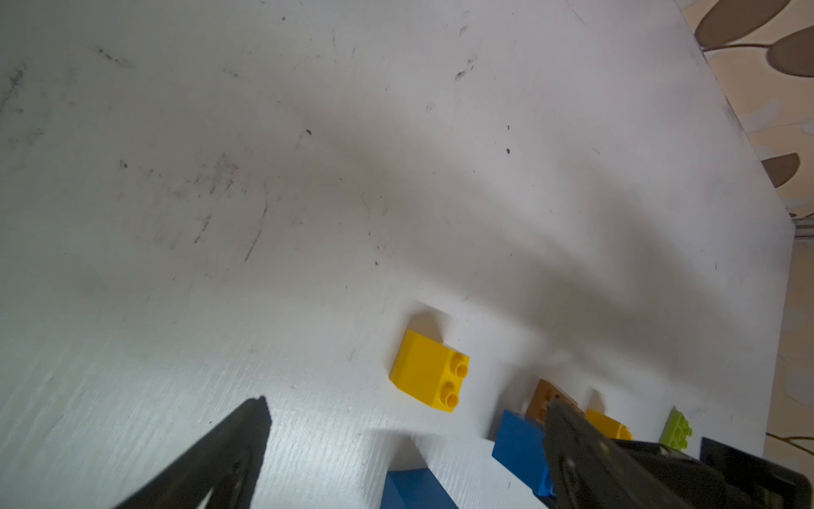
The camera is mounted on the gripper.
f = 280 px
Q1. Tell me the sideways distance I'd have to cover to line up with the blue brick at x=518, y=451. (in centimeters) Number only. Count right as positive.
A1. 7.8

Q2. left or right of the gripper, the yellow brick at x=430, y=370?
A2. right

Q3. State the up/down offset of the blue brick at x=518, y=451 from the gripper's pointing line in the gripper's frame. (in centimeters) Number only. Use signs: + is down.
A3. 11.7

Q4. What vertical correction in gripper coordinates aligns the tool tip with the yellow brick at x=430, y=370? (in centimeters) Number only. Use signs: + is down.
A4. 4.1

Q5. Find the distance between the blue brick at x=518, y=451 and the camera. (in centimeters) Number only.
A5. 19.8

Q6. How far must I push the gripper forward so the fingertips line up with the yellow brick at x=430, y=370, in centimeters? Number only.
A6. 5.4

